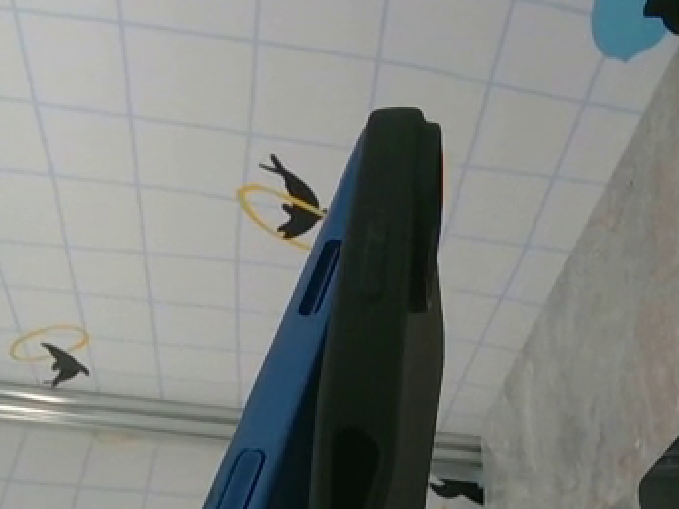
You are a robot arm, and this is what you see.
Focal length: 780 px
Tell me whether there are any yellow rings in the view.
Yes, there are.
Has the black case near 385,430 got more than 6.5 inches of space between it and the camera? (Y/N)
N
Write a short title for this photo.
Two upright cases by patterned tiles
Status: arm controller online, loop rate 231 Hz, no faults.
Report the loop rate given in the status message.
231 Hz
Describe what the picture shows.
A blue case-like object and a dark one stand close together in front of a white tiled surface decorated with black sea animals and yellow hoops, with a mottled grey surface on the right.
